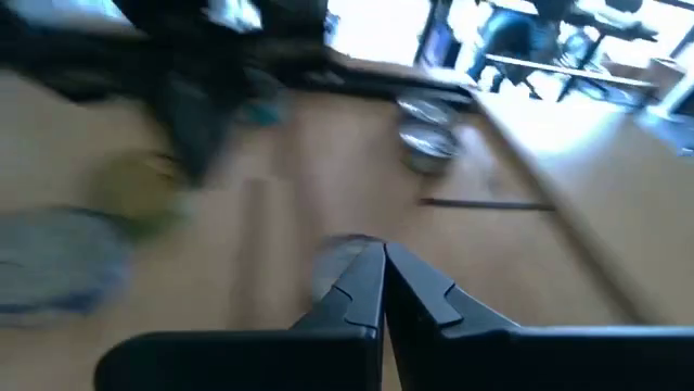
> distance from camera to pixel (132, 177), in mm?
The camera is 312 millimetres from pixel (132, 177).
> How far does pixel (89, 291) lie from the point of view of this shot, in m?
0.237 metres or so.
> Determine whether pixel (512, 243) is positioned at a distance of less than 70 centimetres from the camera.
Yes
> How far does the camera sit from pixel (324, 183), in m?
Depth: 0.415 metres.
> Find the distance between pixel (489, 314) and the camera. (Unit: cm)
That's 6.3 centimetres.
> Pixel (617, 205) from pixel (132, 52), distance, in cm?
The distance is about 59.7 centimetres.
